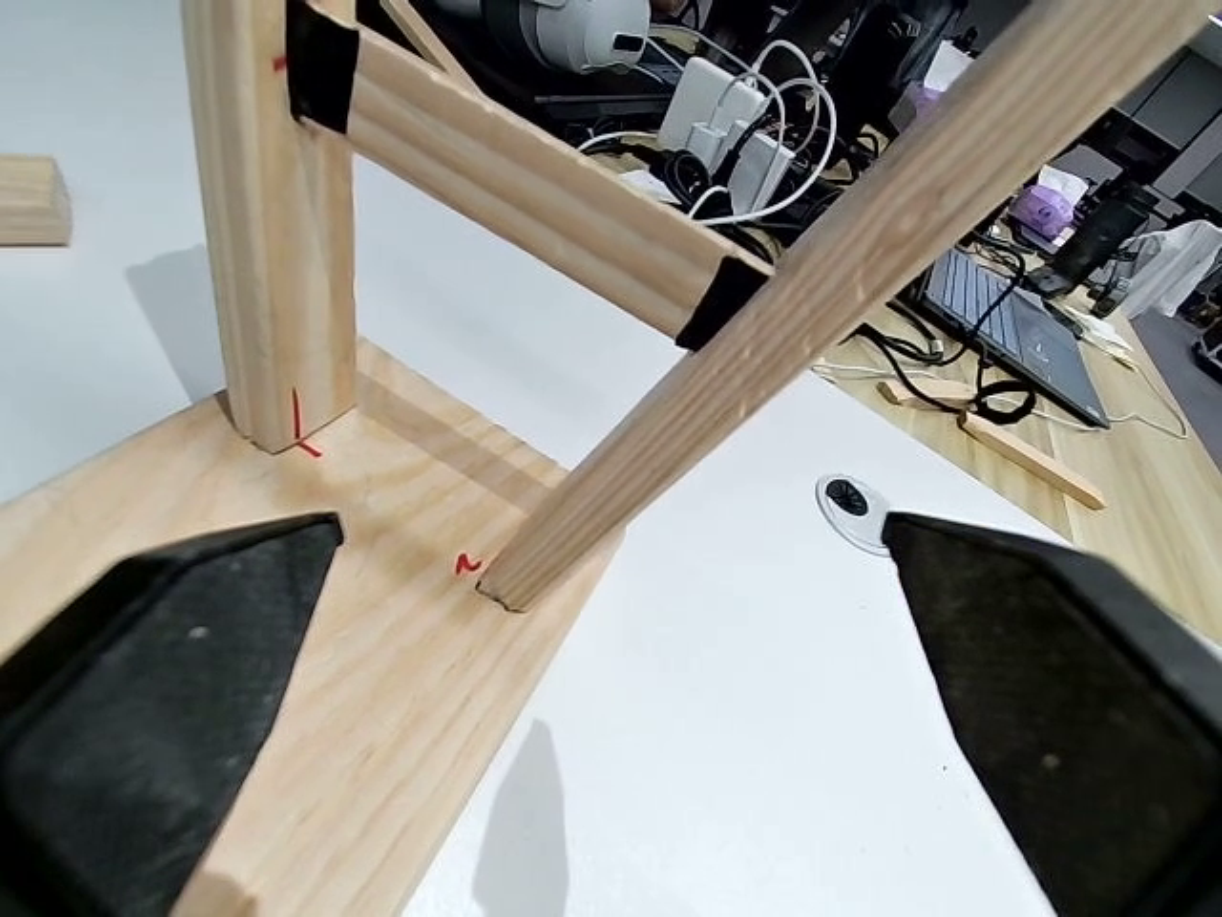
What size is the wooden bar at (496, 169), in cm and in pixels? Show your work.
Actual span ~ 8.9 cm
Edge pixels: (355, 86), (704, 292)
Span in pixels = sqrt((704 - 355)**2 + (292 - 86)**2) = 405 px
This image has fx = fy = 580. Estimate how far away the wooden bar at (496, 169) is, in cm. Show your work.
Depth = focal length * actual span / span in pixels = 580 * 8.9 / 405 = 12.7 cm
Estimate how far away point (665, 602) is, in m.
0.229
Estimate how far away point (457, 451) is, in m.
0.207
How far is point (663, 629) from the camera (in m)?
0.221
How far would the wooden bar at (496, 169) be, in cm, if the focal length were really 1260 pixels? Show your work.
Depth = focal length * actual span / span in pixels = 1260 * 8.9 / 405 = 27.7 cm
